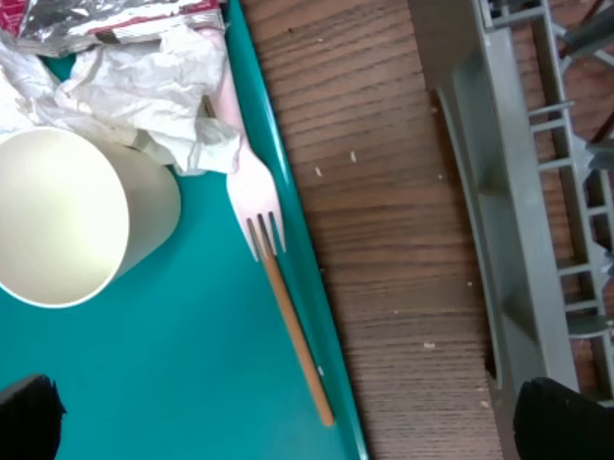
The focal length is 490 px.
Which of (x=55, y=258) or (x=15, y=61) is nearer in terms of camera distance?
(x=55, y=258)

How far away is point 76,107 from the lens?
9.24 inches

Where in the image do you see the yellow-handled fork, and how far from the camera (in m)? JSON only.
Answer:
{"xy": [279, 281], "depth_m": 0.272}

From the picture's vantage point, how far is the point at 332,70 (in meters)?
0.258

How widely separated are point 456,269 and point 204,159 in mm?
145

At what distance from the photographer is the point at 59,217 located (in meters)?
0.246

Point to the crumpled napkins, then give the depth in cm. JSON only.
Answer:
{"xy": [135, 83], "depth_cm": 24.3}

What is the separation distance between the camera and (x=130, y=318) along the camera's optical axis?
11.55 inches

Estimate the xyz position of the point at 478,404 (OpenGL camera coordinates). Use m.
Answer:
(0.095, -0.097, -0.276)

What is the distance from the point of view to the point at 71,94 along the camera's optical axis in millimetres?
236

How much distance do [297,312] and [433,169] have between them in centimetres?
10.8

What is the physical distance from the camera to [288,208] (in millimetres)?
260

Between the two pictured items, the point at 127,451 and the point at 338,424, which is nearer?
the point at 338,424

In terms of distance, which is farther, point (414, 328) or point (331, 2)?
point (414, 328)

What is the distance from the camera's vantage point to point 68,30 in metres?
0.238

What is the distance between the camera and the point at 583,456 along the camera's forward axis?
7.8cm

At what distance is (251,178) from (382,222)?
0.075m

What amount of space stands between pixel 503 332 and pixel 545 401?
137 mm

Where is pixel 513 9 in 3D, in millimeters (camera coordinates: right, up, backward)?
(97, 103, -231)

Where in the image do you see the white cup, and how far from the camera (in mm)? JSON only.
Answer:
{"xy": [56, 219], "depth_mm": 244}

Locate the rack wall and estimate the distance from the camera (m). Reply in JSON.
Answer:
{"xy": [518, 226], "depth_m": 0.161}
